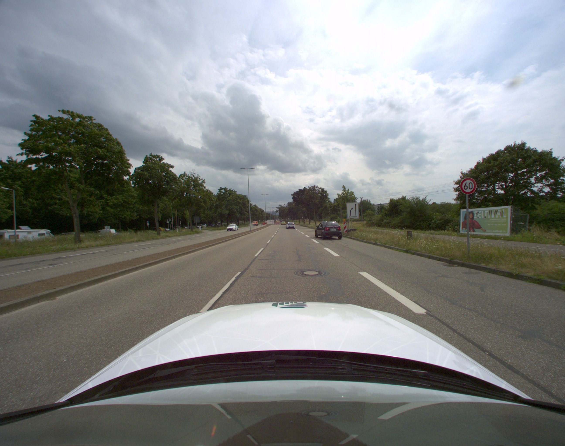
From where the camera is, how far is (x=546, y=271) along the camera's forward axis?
5.23 m

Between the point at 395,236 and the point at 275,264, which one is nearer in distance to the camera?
the point at 275,264

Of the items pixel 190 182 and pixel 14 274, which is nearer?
pixel 14 274

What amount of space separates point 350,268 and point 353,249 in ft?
16.1

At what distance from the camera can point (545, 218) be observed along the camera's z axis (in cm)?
2451

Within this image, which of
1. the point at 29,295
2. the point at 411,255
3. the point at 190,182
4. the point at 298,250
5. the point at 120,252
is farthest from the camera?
the point at 190,182

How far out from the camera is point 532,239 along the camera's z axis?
34.9ft

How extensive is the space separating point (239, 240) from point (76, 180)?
686 inches

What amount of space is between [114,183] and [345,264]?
939 inches

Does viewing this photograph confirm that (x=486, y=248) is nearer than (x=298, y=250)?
Yes

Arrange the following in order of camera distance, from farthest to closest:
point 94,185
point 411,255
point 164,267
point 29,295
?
1. point 94,185
2. point 411,255
3. point 164,267
4. point 29,295

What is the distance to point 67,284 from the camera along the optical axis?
5.16m

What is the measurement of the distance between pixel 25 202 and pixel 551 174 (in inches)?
2782

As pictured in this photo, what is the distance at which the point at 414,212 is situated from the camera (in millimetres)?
37551

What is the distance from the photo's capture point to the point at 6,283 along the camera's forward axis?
6313 millimetres

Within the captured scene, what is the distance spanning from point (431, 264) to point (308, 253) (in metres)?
4.91

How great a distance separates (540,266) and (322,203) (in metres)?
30.1

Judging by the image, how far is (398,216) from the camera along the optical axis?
42258 millimetres

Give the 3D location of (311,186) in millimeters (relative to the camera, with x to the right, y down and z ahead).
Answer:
(5513, -7695, 47291)

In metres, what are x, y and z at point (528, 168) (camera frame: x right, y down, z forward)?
(29.20, -6.29, 25.49)

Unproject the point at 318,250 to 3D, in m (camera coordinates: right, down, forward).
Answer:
(1.68, 1.52, 11.28)

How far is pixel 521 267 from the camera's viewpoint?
5966 millimetres

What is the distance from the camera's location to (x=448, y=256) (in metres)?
8.01
